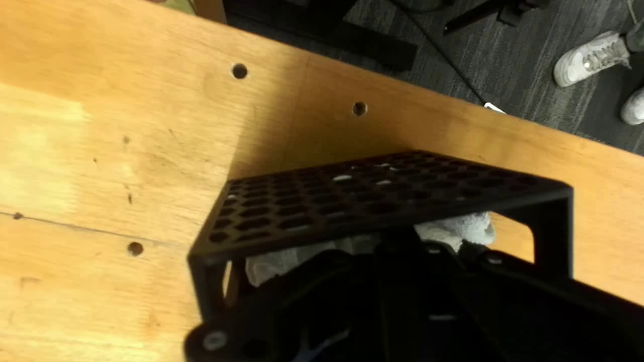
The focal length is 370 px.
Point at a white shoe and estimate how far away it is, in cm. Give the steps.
Location: (602, 53)
Edge pixels: (585, 43), (594, 73)
Span in pixels = √((594 - 585)² + (73 - 43)²) = 31 px
True span ≈ 9.9 cm
Depth = focal length × true span / span in pixels = 370 × 9.9 / 31 = 118.2 cm
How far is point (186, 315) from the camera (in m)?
0.254
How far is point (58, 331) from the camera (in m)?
0.242
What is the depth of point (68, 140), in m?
0.221
